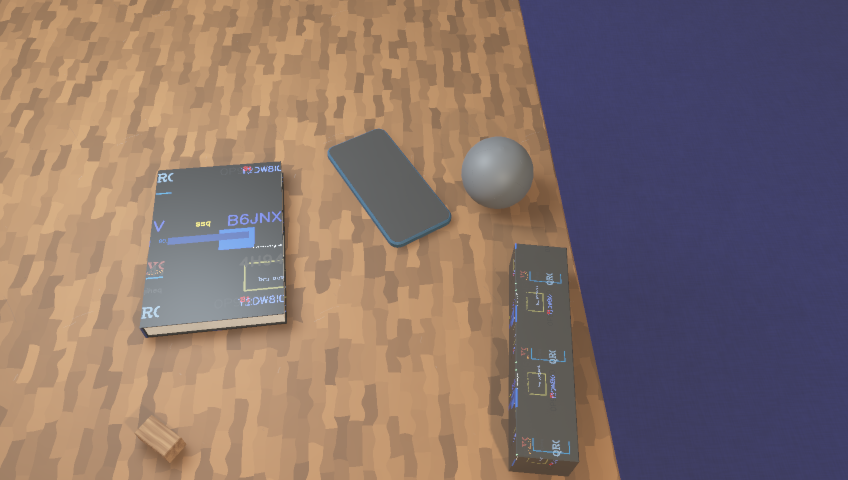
[request] Based on this photo, what's the distance between the block at column 160, row 438 and the point at column 290, row 207 in cm? A rough figure will do.
[reply] Roughly 25 centimeters.
[request] What's the range from the camera to the point at column 247, row 155 in cm? A rough figure will do.
[reply] Roughly 70 centimeters.
[request] The phone at column 389, row 187 is how far from the camera in cm? A rough figure will do.
[reply] Roughly 67 centimeters.
[request] Which lies at the greater depth: the block at column 160, row 438 or the ball at column 497, row 172?
[reply] The ball.
[request] Would the point at column 808, row 467 be farther from the viewpoint than the point at column 290, row 207? Answer yes or no.
[reply] Yes.
[request] The point at column 563, row 390 — depth in cm? A rough figure will do.
[reply] Roughly 52 centimeters.
